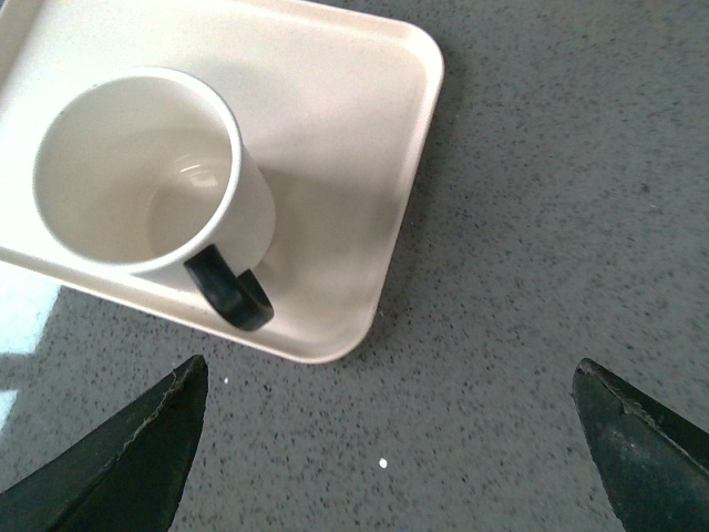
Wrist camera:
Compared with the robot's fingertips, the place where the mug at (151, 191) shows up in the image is higher.
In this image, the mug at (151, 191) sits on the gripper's left.
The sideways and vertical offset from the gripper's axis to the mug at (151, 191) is 5.3 inches to the left and 0.9 inches down.
